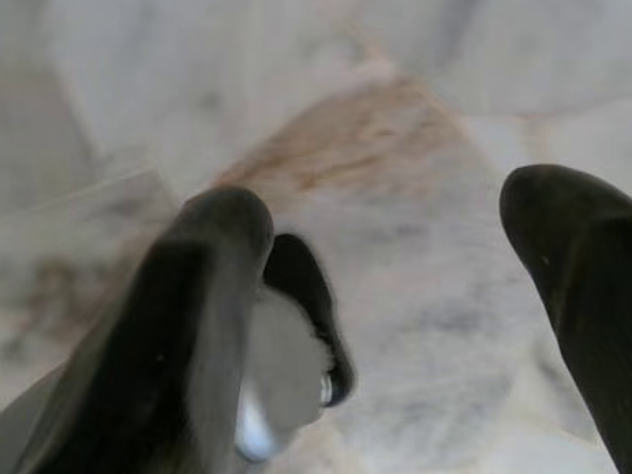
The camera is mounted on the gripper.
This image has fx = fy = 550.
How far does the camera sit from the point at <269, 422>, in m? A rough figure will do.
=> 0.25
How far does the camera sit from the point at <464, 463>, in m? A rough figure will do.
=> 0.64
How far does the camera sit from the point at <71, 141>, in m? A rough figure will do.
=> 0.68
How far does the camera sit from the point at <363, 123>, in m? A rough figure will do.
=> 0.64
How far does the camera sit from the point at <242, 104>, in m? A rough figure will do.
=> 0.65
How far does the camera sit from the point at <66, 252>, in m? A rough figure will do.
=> 0.67
